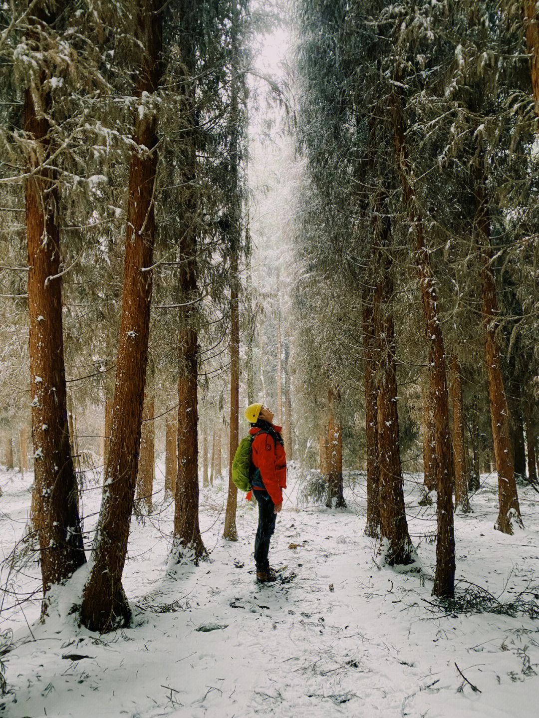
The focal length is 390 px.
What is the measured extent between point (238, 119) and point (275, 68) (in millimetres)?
953

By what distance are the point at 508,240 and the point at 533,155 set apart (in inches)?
103

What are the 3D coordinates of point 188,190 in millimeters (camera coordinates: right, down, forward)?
(-1186, -2468, 5648)

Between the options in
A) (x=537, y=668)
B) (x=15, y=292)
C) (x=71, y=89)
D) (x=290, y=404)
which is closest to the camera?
(x=537, y=668)

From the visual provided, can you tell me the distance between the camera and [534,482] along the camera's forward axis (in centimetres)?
566

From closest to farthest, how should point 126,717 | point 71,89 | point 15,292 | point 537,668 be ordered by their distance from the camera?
point 126,717 → point 537,668 → point 71,89 → point 15,292

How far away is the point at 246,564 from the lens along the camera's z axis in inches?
239

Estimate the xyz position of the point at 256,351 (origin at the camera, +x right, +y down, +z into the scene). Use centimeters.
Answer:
(-53, -32, 1545)

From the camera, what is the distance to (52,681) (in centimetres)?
282

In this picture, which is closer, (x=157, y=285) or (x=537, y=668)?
(x=537, y=668)

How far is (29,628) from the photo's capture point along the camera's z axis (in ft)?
11.6

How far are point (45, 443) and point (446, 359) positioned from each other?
8922 mm

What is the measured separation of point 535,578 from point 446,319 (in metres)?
3.76

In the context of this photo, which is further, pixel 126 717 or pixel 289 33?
pixel 289 33

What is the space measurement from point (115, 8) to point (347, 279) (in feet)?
16.3

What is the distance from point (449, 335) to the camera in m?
8.21

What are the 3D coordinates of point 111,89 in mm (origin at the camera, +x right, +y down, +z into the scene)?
(-1599, -2728, 3908)

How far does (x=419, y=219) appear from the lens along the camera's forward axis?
4895mm

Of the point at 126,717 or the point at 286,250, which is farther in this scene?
the point at 286,250

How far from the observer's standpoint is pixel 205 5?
519cm

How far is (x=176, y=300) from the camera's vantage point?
6324mm

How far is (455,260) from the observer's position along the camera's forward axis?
663 cm

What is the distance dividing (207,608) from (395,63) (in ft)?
23.8
